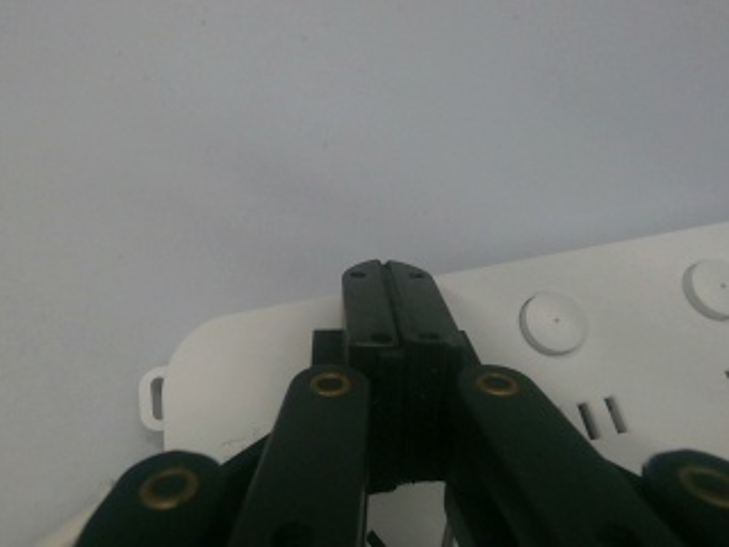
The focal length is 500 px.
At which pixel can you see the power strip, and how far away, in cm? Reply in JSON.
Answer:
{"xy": [643, 343], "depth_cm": 12.0}

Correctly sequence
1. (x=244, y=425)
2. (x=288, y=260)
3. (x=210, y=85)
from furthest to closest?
(x=210, y=85) > (x=288, y=260) > (x=244, y=425)

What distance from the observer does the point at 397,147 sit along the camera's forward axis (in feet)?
0.563

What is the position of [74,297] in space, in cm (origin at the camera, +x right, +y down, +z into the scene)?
(-8.5, 0.7, 13.8)

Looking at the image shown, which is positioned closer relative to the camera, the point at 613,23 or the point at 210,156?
the point at 210,156

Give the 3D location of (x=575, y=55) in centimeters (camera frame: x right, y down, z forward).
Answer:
(8.1, -8.4, 19.7)

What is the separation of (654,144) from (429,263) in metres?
0.098

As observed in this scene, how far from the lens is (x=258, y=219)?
0.508 feet

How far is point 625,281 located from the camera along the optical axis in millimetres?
126

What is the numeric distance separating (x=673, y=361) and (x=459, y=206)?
75 millimetres

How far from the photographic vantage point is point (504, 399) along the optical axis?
6.8 centimetres

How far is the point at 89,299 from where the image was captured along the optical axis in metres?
0.138

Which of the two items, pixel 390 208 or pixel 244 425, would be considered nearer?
pixel 244 425

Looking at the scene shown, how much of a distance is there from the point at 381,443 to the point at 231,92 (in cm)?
14.1

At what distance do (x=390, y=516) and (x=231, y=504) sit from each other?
32 mm

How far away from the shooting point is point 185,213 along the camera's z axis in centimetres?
15.3

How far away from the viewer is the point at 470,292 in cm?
12.0

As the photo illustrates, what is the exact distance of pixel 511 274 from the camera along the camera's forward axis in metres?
0.123
